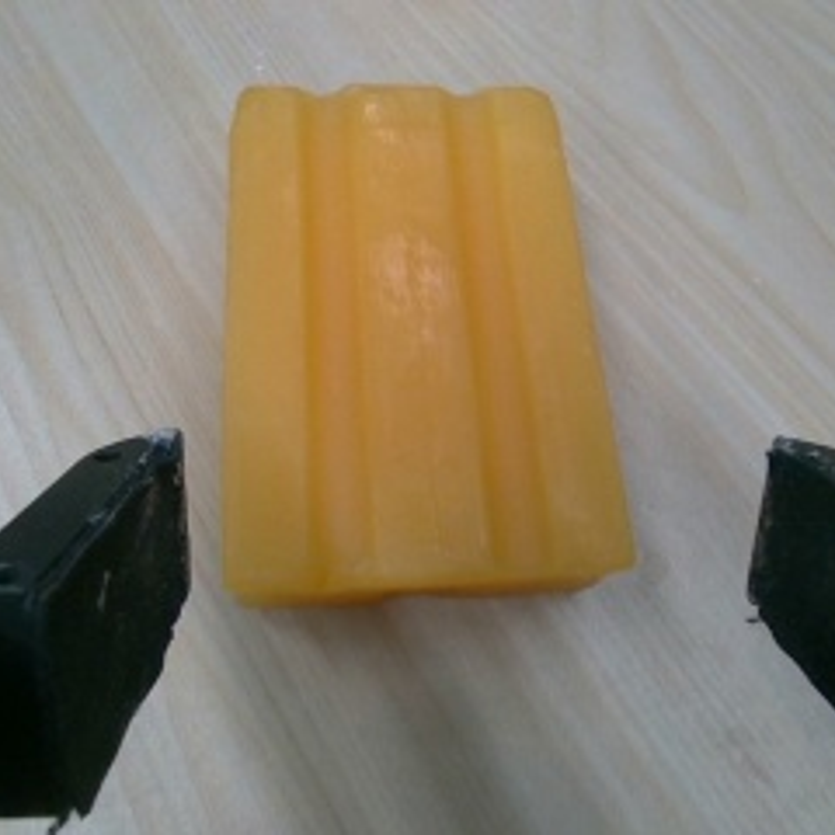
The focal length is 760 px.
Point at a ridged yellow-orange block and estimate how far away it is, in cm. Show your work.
Location: (426, 478)
Endpoints: (227, 346), (596, 346)
Size in pixels = 596 − 227 = 369 px
Actual size ≈ 7.0 cm
Depth = focal length × actual size ÷ size in pixels = 760 × 7.0 ÷ 369 = 14.4 cm
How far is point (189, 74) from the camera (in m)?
0.20
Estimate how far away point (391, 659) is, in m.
0.15
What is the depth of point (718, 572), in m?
0.16
